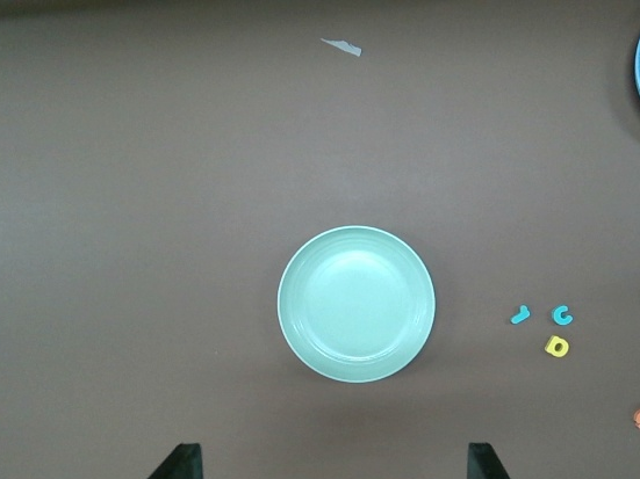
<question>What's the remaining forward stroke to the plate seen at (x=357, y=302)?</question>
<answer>17 inches more.</answer>
